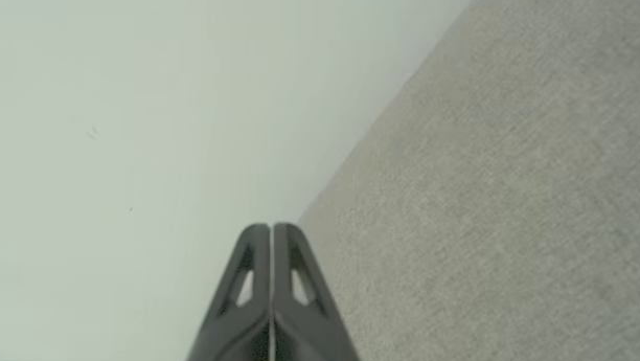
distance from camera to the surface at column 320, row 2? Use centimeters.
59.8
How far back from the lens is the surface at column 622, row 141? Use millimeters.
218
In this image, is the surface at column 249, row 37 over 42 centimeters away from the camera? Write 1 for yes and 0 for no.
1
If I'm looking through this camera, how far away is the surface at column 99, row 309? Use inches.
35.6
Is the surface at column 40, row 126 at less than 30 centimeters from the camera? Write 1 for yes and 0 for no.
0
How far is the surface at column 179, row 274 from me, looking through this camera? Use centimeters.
85.1
